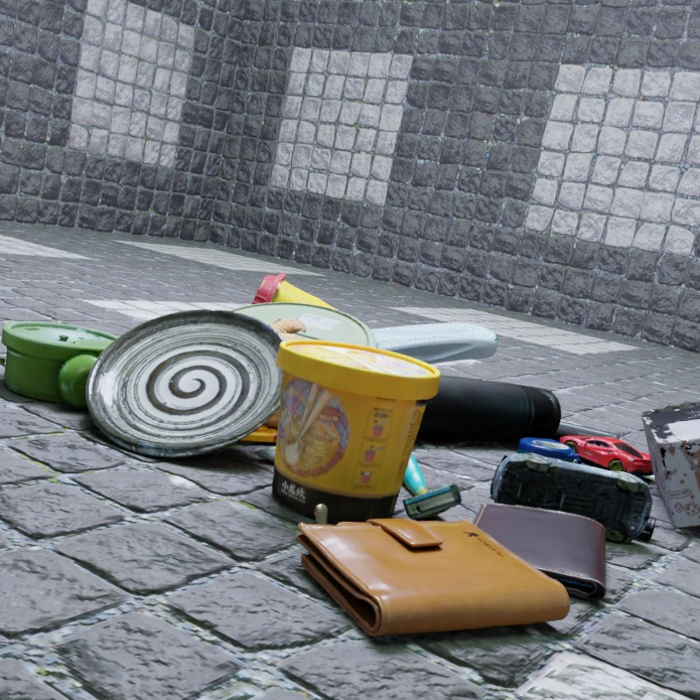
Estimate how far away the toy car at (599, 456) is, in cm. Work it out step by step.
Opposite edges: (558, 440), (652, 463)
Real size ≈ 10.1 cm
Size in the image = √((652 − 558)² + (463 − 440)²) = 97 px
Focal length ≈ 920 px
Depth = focal length × real size / size in the image = 920 × 10.1 / 97 = 95.8 cm
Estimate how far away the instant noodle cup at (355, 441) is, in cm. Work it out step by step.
Opposite edges: (355, 344), (355, 521)
Real size ≈ 13.0 cm
Size in the image = 521 − 344 = 177 px
Depth = focal length × real size / size in the image = 920 × 13.0 / 177 = 67.6 cm
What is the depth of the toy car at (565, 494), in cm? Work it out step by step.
Opposite edges: (491, 482), (650, 514)
Real size ≈ 12.8 cm
Size in the image = √((650 − 491)² + (514 − 482)²) = 162 px
Depth = focal length × real size / size in the image = 920 × 12.8 / 162 = 72.7 cm
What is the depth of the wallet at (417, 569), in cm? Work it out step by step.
Opposite edges: (299, 524), (568, 610)
Real size ≈ 16.9 cm
Size in the image = √((568 − 299)² + (610 − 524)²) = 282 px
Depth = focal length × real size / size in the image = 920 × 16.9 / 282 = 55.1 cm
